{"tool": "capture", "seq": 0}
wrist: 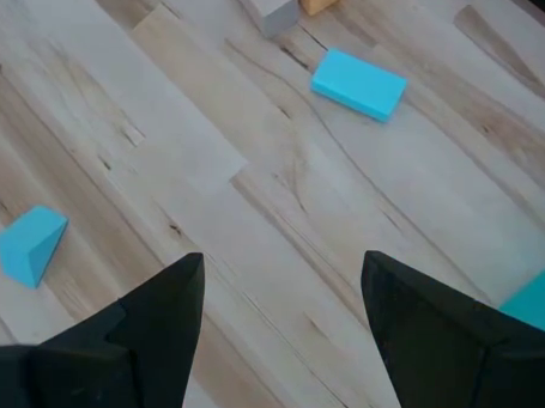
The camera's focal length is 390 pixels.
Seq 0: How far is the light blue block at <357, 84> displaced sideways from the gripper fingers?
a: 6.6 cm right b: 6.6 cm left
a
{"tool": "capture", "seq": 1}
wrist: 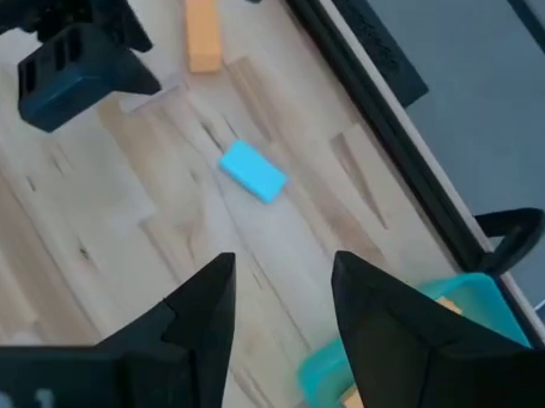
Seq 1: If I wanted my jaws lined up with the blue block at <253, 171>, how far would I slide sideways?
0.6 cm left
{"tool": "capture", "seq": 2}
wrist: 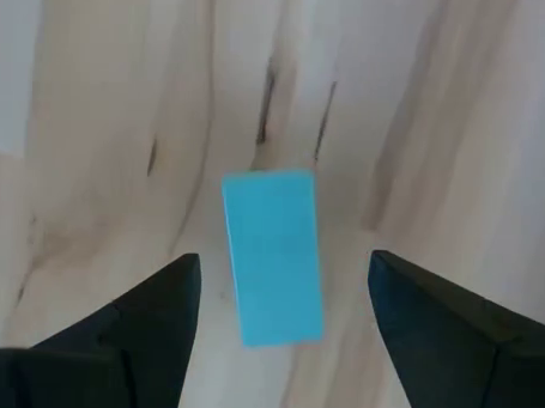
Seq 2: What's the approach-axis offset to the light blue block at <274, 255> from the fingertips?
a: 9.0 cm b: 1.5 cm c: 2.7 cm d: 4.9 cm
c
